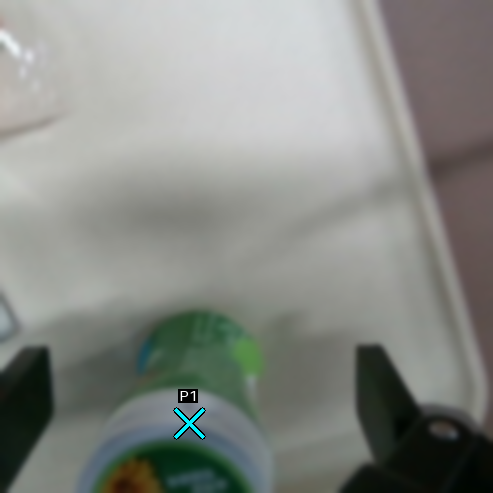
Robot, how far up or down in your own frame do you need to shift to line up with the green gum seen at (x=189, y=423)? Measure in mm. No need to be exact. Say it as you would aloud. three millimetres down
